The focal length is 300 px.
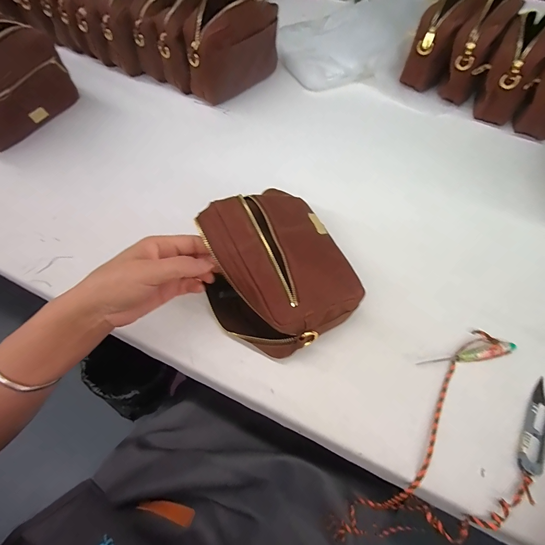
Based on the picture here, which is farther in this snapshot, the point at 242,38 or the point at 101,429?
the point at 101,429

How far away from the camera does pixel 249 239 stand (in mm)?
288

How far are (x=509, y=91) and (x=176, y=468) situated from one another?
0.783 m

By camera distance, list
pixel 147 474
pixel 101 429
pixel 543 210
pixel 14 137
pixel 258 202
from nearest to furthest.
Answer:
pixel 258 202 → pixel 147 474 → pixel 543 210 → pixel 14 137 → pixel 101 429

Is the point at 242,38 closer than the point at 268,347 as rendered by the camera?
No

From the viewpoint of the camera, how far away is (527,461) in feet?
0.914

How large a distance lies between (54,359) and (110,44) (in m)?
0.621

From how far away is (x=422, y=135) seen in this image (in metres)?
0.523

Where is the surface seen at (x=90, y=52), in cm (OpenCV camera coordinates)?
(-38.8, -46.8, 63.9)

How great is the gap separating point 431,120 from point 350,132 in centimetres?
15.7

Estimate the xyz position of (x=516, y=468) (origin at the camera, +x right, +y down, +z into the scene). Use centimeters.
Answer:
(22.7, 18.2, 27.9)

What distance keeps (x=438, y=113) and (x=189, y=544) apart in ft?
2.503

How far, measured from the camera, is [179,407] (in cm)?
50.1

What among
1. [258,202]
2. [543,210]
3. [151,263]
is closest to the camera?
[151,263]

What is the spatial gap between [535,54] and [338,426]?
632 mm

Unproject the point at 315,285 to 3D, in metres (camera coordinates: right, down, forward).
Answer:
(0.042, 0.013, 0.298)

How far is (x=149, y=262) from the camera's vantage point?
0.265m

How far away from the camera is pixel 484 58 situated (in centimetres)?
51.5

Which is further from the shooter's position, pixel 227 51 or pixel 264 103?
pixel 264 103

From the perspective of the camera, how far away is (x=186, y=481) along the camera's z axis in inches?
15.42

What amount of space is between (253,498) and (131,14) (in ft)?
2.648

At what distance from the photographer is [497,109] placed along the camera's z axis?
21.17 inches

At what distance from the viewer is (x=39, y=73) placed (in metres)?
0.482
